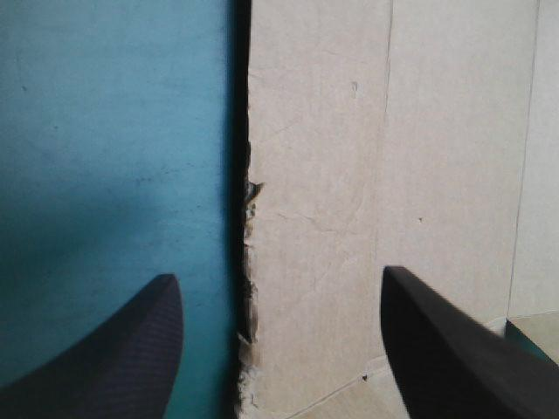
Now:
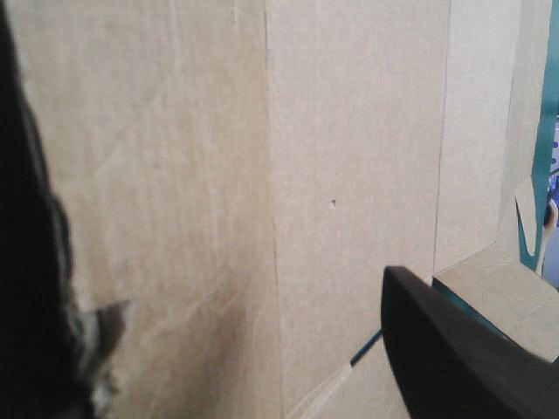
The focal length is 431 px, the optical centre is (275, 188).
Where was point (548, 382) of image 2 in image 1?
on the gripper
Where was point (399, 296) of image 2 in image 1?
on the gripper
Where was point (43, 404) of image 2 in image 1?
on the gripper
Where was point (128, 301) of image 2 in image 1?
moved
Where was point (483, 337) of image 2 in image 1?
on the gripper
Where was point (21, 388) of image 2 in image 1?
on the gripper
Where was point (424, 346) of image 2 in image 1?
on the gripper
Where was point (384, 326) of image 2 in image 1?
on the gripper
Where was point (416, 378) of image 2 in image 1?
on the gripper
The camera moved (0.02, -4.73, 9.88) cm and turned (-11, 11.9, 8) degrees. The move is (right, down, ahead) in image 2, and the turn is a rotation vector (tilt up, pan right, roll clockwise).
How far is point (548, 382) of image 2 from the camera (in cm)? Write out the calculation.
Same point in image 1: it moves with the camera, so can't triangulate
Depth by eye ≈ 6.5 cm
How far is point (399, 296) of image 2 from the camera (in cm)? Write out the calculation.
Same point in image 1: it moves with the camera, so can't triangulate
Depth by eye ≈ 10.3 cm
